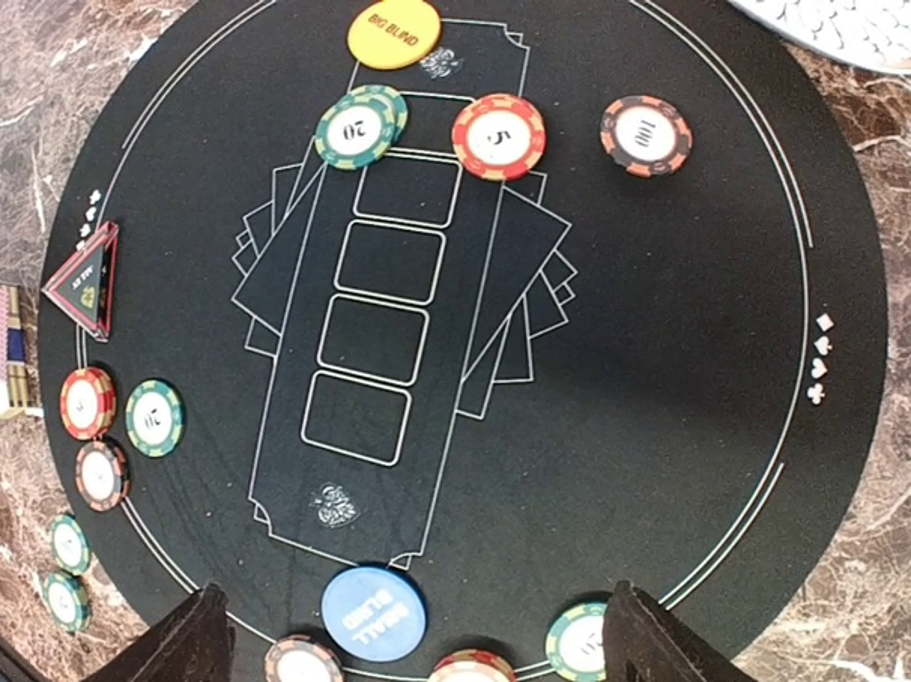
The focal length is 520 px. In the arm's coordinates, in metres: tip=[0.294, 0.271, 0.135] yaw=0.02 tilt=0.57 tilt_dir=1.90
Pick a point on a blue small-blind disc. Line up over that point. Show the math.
Blue small-blind disc: pixel (376, 615)
Spot straight below the gripper: (473, 509)
Offset right in the picture ≈ -0.043 m
Offset up in the picture ≈ -0.051 m
Picture right, in the arm's axes = (cos(yaw), sin(yaw)) = (cos(0.02), sin(0.02)) = (1.000, 0.020)
Picture up, in the arm's axes = (-sin(yaw), cos(yaw)) = (-0.020, 1.000)
Move = offset right × picture right + offset up × picture up = -0.043 × (1.000, 0.020) + (-0.051) × (-0.020, 1.000) = (-0.042, -0.052) m
Goal = tip + move = (0.294, 0.271) + (-0.042, -0.052) = (0.252, 0.219) m
Length of the move = √((-0.042)² + (-0.052)²) = 0.067 m
Lined up to begin with (within 0.02 m)? 0.067 ≥ 0.02, so no
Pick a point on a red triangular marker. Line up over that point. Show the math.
Red triangular marker: pixel (84, 283)
Spot straight below the gripper: (473, 509)
Offset right in the picture ≈ -0.222 m
Offset up in the picture ≈ 0.114 m
Picture right, in the arm's axes = (cos(yaw), sin(yaw)) = (cos(0.02), sin(0.02)) = (1.000, 0.020)
Picture up, in the arm's axes = (-sin(yaw), cos(yaw)) = (-0.020, 1.000)
Move = offset right × picture right + offset up × picture up = -0.222 × (1.000, 0.020) + 0.114 × (-0.020, 1.000) = (-0.224, 0.110) m
Goal = tip + move = (0.294, 0.271) + (-0.224, 0.110) = (0.070, 0.381) m
Length of the move = √((-0.224)² + 0.110²) = 0.250 m
Lined up to begin with (within 0.02 m)? 0.250 ≥ 0.02, so no
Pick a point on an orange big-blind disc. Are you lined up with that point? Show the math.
Orange big-blind disc: pixel (394, 30)
Spot straight below the gripper: (473, 509)
Offset right in the picture ≈ -0.032 m
Offset up in the picture ≈ 0.237 m
Picture right, in the arm's axes = (cos(yaw), sin(yaw)) = (cos(0.02), sin(0.02)) = (1.000, 0.020)
Picture up, in the arm's axes = (-sin(yaw), cos(yaw)) = (-0.020, 1.000)
Move = offset right × picture right + offset up × picture up = -0.032 × (1.000, 0.020) + 0.237 × (-0.020, 1.000) = (-0.037, 0.236) m
Goal = tip + move = (0.294, 0.271) + (-0.037, 0.236) = (0.257, 0.507) m
Length of the move = √((-0.037)² + 0.236²) = 0.239 m
Lined up (within 0.02 m)? 0.239 ≥ 0.02, so no
